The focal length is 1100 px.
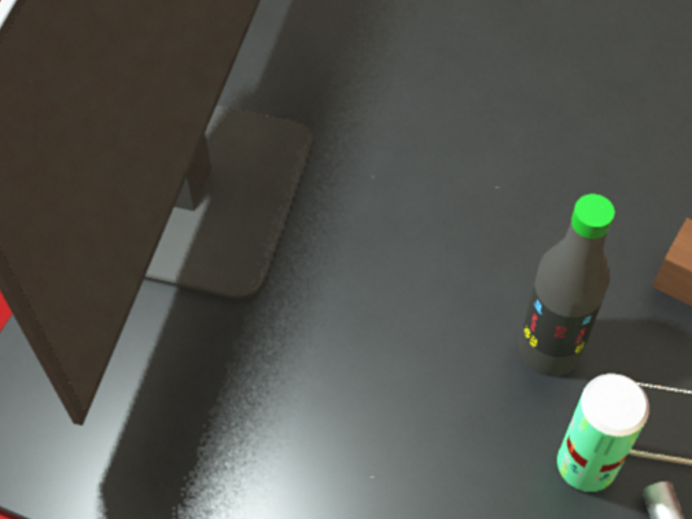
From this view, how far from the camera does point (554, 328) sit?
3.102 feet

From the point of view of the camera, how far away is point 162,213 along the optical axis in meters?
0.98

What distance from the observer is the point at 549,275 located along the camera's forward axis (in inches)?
35.54

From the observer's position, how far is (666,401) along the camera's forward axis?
1.00 m

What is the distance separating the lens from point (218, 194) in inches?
44.10

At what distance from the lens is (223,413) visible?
1.00 m

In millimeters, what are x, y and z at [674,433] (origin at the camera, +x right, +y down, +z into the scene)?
(295, 156, 980)

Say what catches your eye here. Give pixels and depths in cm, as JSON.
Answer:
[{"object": "monitor", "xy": [118, 128], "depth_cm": 83.4}, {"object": "can", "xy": [602, 431], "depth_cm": 85.2}, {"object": "bottle", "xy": [567, 291], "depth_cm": 89.7}]

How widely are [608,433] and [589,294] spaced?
0.12 m

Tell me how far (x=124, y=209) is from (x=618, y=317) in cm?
48.0

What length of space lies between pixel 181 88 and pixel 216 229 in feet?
0.60

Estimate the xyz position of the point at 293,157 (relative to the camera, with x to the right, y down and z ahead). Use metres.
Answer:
(-0.055, -0.106, 1.144)

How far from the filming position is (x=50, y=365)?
805mm

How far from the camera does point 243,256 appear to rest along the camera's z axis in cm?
108.1
